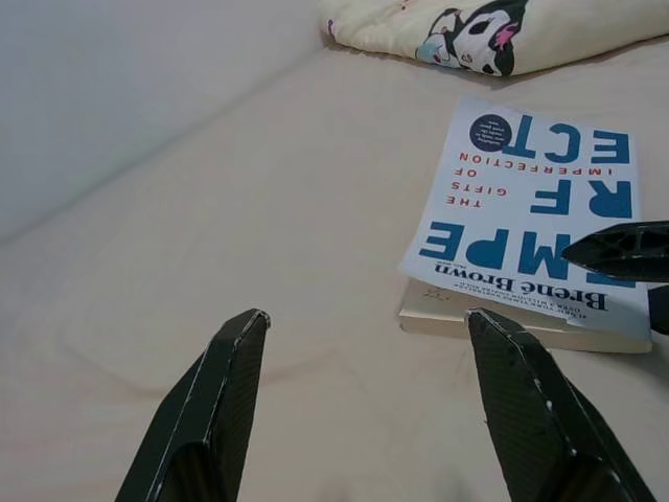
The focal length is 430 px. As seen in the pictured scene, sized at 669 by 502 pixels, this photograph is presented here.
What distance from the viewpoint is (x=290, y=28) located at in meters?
0.86

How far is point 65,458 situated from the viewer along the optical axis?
0.35 m

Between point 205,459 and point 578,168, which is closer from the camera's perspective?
point 205,459

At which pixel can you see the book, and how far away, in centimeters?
(529, 221), 29.2 centimeters

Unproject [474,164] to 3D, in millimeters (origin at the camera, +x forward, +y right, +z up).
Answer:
(333, 108, 68)

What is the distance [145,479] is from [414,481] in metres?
0.21

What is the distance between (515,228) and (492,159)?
2.74 inches

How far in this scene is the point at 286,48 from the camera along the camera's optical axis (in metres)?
0.87

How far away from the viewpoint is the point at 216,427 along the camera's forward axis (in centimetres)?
7.1

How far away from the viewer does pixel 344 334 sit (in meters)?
0.32

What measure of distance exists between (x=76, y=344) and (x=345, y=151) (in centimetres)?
37.8

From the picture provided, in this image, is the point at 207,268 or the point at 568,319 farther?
the point at 207,268

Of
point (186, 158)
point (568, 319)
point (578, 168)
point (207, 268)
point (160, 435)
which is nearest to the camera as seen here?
point (160, 435)

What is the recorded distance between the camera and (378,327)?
0.32 metres

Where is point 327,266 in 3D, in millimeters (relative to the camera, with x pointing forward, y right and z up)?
(388, -7, -13)

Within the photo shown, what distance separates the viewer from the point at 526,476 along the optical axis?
0.08m

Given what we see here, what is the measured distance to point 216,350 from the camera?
8.4 centimetres

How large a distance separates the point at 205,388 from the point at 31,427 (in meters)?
0.43
